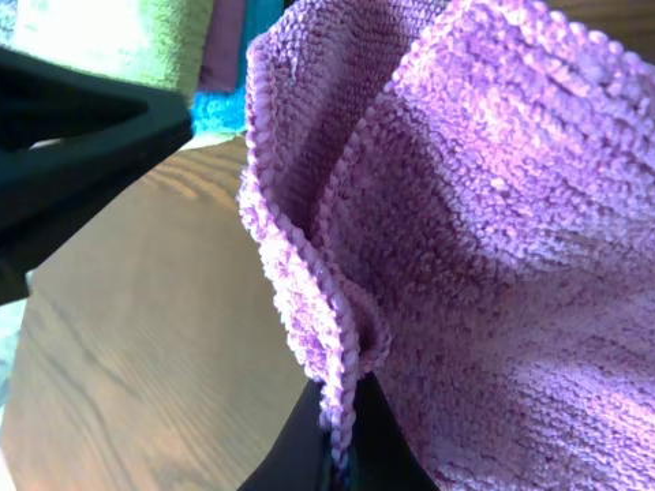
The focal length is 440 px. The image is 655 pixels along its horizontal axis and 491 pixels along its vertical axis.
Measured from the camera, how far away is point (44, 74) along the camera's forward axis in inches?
5.78

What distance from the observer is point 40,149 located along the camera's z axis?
13.6 centimetres

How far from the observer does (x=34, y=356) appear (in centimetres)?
62.7

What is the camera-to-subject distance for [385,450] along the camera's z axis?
2.39 inches

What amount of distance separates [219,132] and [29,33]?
133 mm

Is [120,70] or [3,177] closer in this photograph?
[3,177]

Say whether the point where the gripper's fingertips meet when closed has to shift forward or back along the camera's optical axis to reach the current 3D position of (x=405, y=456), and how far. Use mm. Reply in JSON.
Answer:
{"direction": "back", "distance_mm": 35}

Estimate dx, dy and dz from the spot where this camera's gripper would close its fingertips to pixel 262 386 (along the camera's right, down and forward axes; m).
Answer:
(-0.043, 0.054, 0.184)

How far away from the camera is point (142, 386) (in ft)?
1.283

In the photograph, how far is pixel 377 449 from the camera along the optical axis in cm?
6.1

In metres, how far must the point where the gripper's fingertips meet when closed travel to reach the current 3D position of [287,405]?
0.179

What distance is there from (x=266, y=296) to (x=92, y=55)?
0.182m

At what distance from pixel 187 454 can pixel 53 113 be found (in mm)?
264

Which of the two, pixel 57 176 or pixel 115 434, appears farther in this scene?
pixel 115 434

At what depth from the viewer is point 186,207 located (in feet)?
1.234

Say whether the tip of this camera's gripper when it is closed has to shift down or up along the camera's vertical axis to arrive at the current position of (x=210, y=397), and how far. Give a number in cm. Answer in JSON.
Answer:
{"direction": "down", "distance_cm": 7.4}

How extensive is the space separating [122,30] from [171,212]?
166mm

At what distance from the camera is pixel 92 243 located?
0.523 meters

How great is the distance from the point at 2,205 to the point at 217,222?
0.213 metres

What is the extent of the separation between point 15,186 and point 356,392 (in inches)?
4.43

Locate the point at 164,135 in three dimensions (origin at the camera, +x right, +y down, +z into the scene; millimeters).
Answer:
(-57, -38, 155)

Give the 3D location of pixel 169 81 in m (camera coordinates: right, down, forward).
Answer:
(-0.091, -0.095, 0.258)

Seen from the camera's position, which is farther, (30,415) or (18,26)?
(30,415)

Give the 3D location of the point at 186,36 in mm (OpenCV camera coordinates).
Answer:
(-81, -120, 254)

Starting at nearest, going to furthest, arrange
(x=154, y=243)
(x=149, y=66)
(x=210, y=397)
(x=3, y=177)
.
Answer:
(x=3, y=177) → (x=149, y=66) → (x=210, y=397) → (x=154, y=243)

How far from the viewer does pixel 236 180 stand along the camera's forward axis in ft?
1.077

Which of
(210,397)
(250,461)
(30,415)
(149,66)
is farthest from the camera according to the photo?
(30,415)
